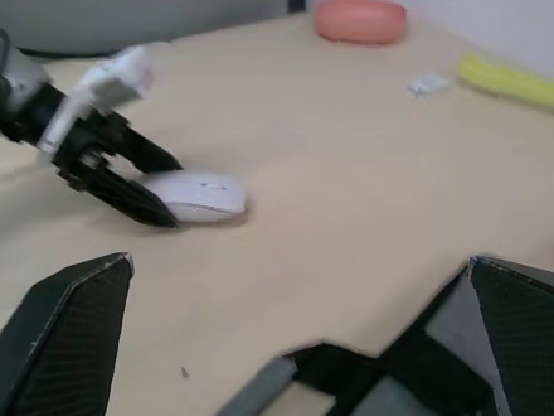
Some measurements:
Q1. Tell me how far into the scene the surface at (x=121, y=62) sits, measured from the camera.
A1. 32.7 cm

Q2. Give me the range from the camera to the surface at (x=492, y=318).
A2. 9.6 cm

Q3. how far apart the surface at (x=365, y=348) and the surface at (x=54, y=120)
A3. 25.7 cm

Q4. Measure the straight-line distance from the surface at (x=121, y=62) to the surface at (x=353, y=402).
A4. 25.2 cm

Q5. Straight-line distance, the surface at (x=28, y=415) to the surface at (x=100, y=68)?
A5. 30.9 cm

Q6. Does the surface at (x=54, y=120) appear closer to the camera than the surface at (x=365, y=348) in this picture? (Y/N)
A6. N

Q7. Quick one: the surface at (x=100, y=68) or the surface at (x=353, y=402), which is farther out from the camera?
A7. the surface at (x=100, y=68)

Q8. Tell me the distance between the camera and the surface at (x=28, y=415).
A8. 5.8 cm

